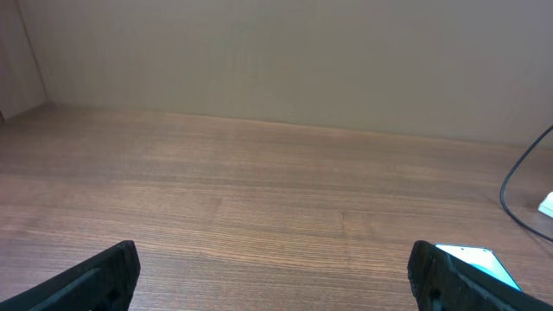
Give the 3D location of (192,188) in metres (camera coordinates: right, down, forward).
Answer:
(-0.123, 0.047, 0.405)

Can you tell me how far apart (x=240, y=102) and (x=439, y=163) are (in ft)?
1.38

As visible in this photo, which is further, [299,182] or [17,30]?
[17,30]

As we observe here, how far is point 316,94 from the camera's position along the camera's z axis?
0.60 meters

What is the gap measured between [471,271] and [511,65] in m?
0.67

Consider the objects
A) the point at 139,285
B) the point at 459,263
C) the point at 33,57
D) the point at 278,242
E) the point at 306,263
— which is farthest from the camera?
the point at 33,57

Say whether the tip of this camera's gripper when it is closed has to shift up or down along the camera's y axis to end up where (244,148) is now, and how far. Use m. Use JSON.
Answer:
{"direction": "up", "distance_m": 0.049}

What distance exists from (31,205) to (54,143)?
6.97 inches

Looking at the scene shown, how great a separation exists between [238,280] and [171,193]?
0.17 m

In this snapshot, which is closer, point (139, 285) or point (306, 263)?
point (139, 285)

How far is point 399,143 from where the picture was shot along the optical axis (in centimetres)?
58.8

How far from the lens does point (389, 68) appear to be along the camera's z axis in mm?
567

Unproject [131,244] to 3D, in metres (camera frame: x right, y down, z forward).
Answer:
(-0.048, 0.029, 0.092)

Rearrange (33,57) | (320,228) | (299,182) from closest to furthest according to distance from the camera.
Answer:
(320,228) → (299,182) → (33,57)

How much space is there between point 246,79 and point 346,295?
45.9 cm

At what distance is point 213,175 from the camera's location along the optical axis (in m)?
0.44

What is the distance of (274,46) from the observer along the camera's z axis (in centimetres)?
55.9

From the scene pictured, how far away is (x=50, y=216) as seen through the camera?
336mm

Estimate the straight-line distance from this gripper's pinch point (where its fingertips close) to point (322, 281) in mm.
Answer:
220

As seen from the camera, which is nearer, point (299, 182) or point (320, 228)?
point (320, 228)

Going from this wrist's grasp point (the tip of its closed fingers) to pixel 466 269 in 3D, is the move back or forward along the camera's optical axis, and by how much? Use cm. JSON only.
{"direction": "back", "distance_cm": 2.5}

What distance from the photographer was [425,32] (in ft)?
1.74

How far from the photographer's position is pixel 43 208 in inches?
13.66

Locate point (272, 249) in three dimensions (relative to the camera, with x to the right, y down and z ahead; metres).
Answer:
(-0.005, 0.106, 0.319)

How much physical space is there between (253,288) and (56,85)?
0.66 m

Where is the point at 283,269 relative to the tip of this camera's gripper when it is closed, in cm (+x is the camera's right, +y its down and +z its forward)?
(0.8, 8.6, 20.1)

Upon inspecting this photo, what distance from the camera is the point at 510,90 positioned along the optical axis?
57.5 centimetres
